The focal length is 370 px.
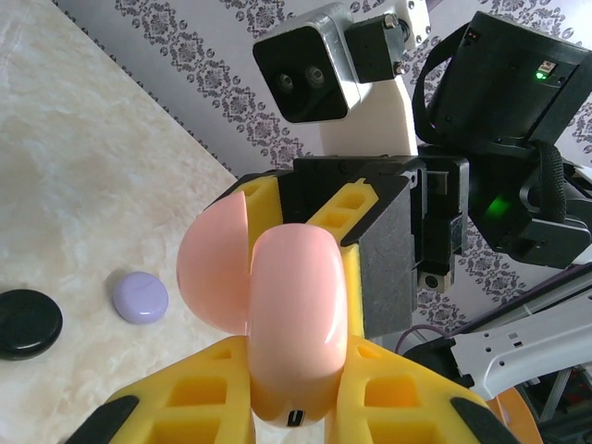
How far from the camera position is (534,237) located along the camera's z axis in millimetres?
216

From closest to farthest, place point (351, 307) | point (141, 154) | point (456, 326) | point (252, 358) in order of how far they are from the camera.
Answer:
point (252, 358) < point (351, 307) < point (141, 154) < point (456, 326)

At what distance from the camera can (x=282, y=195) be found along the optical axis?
178 mm

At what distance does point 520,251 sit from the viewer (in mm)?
228

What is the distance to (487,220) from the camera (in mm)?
241

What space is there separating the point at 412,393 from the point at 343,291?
23 millimetres

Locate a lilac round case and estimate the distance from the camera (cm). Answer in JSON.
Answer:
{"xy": [141, 298], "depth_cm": 32.0}

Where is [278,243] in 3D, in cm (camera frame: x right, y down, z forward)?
(-0.2, 0.4, 7.8)

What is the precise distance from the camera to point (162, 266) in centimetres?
38.5

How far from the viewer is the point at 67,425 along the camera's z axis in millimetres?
241

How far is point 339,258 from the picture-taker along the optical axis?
80 mm

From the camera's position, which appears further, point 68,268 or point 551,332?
point 551,332

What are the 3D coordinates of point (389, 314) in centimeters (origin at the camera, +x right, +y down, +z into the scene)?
(3.6, 3.2, 13.1)

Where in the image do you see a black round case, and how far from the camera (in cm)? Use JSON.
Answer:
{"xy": [29, 322], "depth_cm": 24.5}

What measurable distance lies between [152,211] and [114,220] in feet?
0.178

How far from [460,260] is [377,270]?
65.6cm

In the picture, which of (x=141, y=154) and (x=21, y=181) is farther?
(x=141, y=154)

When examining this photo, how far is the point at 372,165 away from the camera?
5.98 inches

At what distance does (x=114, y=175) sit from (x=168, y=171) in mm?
89
